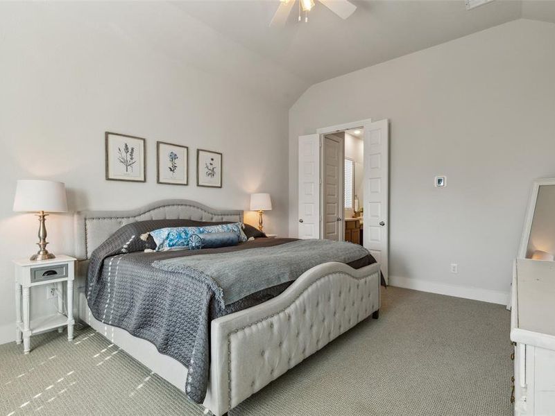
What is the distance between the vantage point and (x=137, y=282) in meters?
2.06

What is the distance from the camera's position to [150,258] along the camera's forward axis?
2256 millimetres

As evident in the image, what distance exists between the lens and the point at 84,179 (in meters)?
2.92

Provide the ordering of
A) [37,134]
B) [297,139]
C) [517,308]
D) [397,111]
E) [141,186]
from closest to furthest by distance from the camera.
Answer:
[517,308] < [37,134] < [141,186] < [397,111] < [297,139]

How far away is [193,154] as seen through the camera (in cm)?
381

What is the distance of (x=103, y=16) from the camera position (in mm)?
2917

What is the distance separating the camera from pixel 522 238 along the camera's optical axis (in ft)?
9.96

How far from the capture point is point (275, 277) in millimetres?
1862

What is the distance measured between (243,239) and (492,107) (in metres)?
3.22

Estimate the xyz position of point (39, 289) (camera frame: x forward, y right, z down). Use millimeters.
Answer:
(2677, -2044, 701)

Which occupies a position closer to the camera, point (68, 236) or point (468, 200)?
point (68, 236)

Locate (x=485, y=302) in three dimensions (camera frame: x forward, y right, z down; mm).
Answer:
(3352, 2395, 1085)

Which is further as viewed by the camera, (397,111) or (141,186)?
(397,111)

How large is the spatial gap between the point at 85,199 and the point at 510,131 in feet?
14.7

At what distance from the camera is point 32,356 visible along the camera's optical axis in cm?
229

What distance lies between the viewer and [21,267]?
2327 millimetres

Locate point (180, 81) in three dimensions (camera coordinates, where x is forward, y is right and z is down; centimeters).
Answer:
(364, -115, -151)

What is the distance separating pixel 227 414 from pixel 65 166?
2.51m

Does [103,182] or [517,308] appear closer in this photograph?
[517,308]

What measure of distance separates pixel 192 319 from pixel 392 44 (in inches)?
151

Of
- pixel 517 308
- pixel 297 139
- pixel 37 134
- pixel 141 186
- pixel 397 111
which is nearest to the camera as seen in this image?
pixel 517 308

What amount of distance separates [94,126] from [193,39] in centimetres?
146

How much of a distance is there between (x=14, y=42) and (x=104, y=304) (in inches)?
87.7
